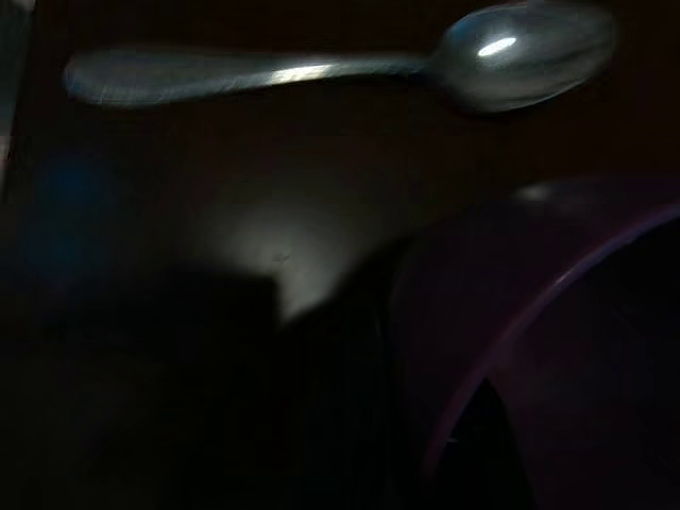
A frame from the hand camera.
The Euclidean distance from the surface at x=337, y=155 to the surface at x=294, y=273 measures 4.4 cm.
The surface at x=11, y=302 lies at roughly 13.6 cm from the camera.
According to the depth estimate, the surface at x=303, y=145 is 15.0 cm from the camera.
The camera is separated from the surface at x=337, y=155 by 15.2 cm.
